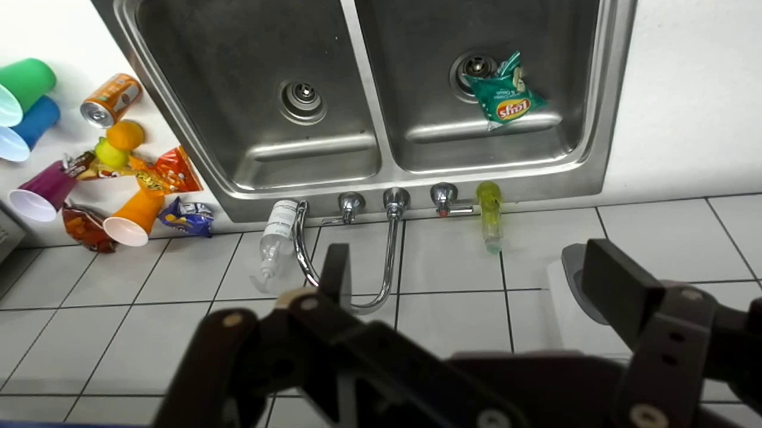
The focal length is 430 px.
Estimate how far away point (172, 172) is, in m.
0.914
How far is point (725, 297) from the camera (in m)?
0.715
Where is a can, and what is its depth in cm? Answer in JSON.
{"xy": [104, 107], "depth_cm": 73.5}
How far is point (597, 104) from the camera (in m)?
0.745
